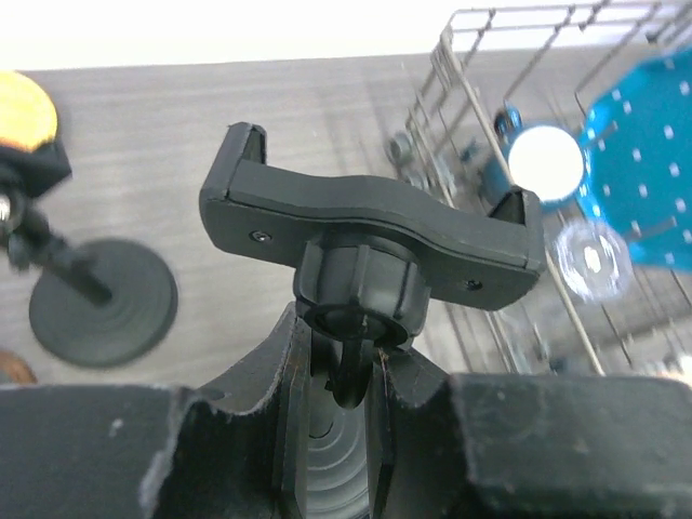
Is the spot at (506, 231) set back farther from the camera than the spot at (165, 463)? Reply YES or NO. YES
Camera-to-spot at (491, 178) range? 38.2 cm
Along the viewing direction, how far away is the spot at (440, 360)? 40.4 cm
